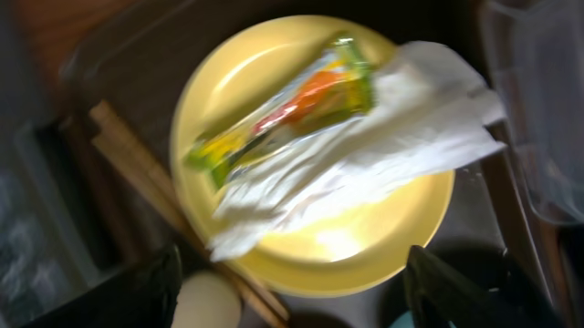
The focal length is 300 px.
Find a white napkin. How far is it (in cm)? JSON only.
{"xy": [421, 137], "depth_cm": 15.5}
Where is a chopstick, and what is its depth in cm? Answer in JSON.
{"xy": [116, 142], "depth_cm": 26.0}
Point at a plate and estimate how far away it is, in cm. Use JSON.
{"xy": [329, 260], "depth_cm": 22.2}
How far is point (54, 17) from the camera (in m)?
0.254
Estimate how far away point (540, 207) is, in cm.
17.3
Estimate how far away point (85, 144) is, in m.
0.273
